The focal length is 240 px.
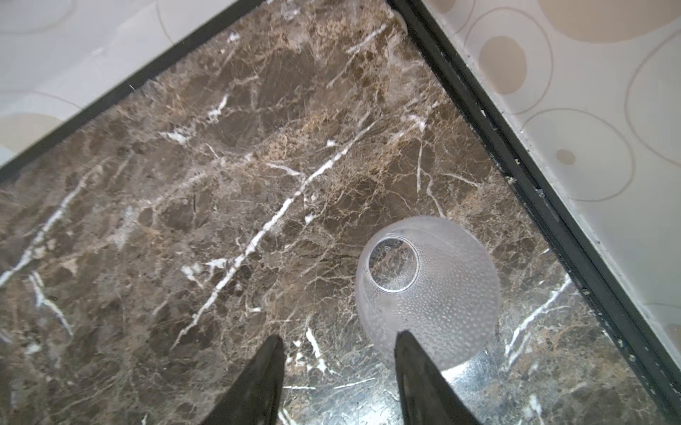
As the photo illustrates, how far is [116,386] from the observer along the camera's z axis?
224 mm

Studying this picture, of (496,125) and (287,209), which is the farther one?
(496,125)

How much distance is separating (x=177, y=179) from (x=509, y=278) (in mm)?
329

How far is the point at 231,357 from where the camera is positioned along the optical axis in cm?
22.3

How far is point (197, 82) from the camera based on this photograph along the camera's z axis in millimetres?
239

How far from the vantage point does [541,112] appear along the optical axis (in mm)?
242

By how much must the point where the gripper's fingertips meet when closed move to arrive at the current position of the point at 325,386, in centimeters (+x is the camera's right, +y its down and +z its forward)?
(-1.3, 10.2, 12.6)

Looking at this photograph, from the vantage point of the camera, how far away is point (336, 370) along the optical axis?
0.220 metres

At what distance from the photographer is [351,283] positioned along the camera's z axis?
0.224 meters

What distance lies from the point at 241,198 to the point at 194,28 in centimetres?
18.5

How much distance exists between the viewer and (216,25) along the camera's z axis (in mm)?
248

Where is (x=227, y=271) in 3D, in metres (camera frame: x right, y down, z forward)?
(-0.108, 0.054, 0.228)

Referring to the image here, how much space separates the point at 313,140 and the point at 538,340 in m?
0.272

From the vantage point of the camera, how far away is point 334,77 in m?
0.236

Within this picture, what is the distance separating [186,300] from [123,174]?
13.3cm

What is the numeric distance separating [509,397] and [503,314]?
0.227 feet

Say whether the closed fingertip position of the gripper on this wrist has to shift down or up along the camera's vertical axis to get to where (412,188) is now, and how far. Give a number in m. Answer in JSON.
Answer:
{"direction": "up", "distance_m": 0.070}

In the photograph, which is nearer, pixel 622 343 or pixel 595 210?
pixel 622 343

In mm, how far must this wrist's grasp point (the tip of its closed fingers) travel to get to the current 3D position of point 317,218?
143

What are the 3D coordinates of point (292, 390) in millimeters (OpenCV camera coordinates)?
(-45, 156, 220)

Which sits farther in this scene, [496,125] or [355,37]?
[496,125]

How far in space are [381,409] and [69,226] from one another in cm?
34.1

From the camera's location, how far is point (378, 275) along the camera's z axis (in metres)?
0.224

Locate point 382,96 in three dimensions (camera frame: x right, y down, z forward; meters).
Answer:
(0.042, -0.105, 0.234)

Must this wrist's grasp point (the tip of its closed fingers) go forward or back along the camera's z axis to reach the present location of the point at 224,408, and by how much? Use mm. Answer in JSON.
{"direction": "back", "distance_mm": 34}
